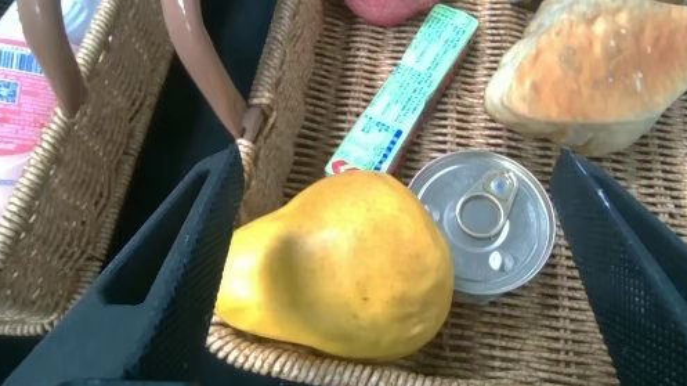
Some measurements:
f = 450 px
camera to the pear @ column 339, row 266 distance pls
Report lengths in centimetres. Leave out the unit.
14.4
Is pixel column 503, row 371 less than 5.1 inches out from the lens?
No.
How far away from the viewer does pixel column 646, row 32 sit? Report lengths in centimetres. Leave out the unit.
21.1
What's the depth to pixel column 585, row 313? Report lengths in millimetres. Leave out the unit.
217
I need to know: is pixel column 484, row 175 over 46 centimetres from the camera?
No.
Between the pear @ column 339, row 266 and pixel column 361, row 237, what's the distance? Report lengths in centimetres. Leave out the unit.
1.2
